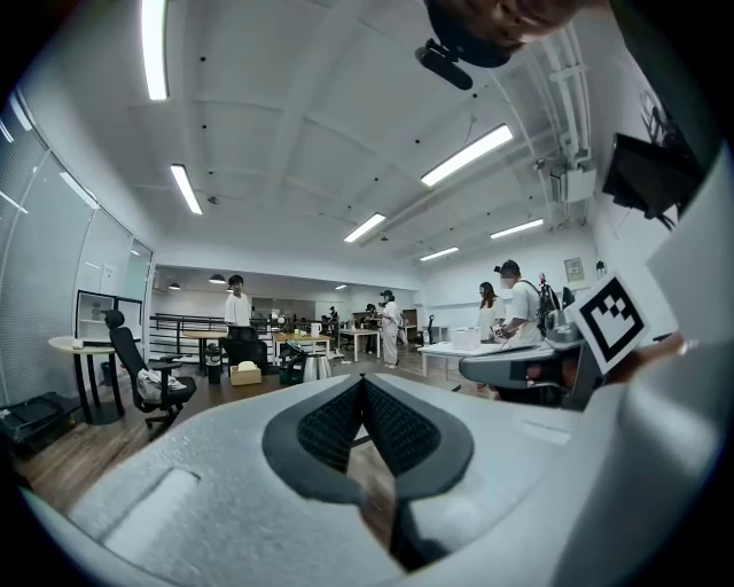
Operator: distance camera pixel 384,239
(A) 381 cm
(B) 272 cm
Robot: A
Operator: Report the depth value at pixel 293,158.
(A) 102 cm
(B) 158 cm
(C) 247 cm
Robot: C
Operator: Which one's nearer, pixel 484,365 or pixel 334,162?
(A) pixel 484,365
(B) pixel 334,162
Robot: A
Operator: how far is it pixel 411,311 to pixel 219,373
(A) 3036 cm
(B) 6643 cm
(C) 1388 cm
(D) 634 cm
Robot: D
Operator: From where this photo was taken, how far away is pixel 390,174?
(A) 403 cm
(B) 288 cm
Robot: B
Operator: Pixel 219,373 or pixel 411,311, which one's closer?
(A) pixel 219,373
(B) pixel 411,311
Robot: A
